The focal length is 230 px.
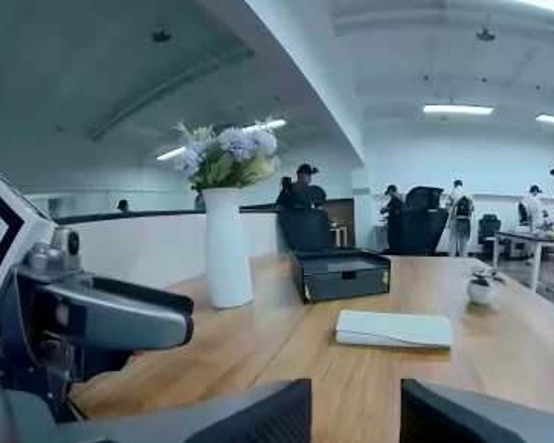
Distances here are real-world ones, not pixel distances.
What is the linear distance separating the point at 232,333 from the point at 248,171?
0.954 ft

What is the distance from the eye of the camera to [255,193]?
5.789m

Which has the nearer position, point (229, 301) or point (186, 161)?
point (186, 161)

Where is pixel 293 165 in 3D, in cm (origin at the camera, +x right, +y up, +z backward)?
(35.8, 130.3, -550.4)

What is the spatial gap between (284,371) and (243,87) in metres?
4.604

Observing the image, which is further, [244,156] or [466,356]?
[244,156]

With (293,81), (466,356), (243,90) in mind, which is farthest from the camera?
(243,90)

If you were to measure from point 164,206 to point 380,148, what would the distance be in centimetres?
546.5

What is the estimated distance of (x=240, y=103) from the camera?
15.017ft

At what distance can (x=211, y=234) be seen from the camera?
0.482m

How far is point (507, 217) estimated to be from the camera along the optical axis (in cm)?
320.9

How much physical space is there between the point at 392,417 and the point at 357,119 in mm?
4716

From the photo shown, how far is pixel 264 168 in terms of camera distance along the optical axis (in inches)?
18.45

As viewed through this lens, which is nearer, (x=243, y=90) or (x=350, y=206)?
(x=243, y=90)

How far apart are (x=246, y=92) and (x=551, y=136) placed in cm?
630.4

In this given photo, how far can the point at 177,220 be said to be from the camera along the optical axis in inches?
29.21

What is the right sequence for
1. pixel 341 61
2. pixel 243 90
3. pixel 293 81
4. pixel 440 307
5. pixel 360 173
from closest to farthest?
pixel 440 307, pixel 293 81, pixel 341 61, pixel 243 90, pixel 360 173

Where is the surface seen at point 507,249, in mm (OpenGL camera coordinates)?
(4486, -375, -3071)

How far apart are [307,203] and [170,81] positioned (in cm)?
377.4

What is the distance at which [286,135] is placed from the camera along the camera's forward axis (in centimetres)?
552.9

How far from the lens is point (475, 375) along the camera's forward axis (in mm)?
150

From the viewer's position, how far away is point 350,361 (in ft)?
0.770

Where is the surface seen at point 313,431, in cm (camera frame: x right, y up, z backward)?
(1.8, -17.1, -14.4)
